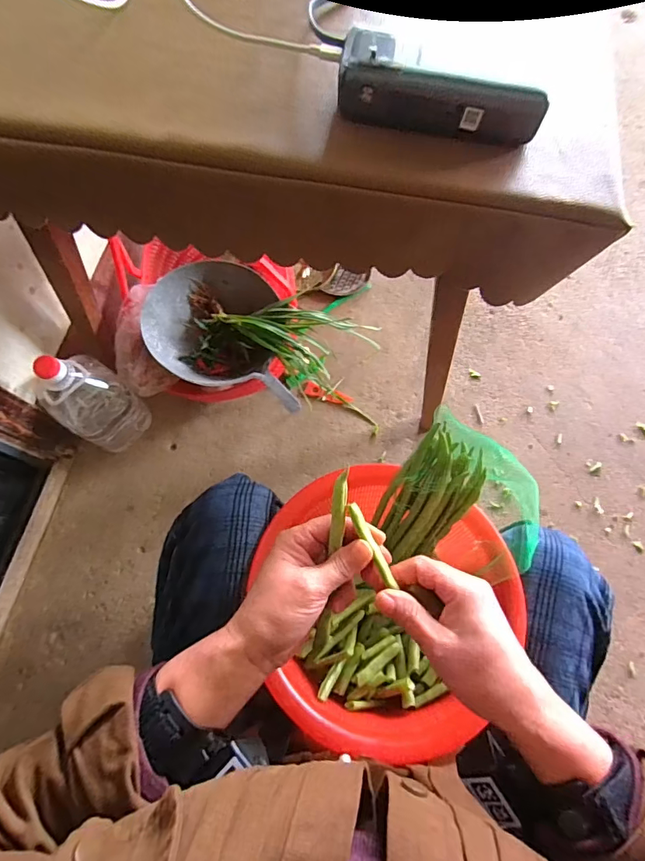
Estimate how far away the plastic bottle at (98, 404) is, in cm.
77.7
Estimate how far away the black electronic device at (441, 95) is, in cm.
34.1
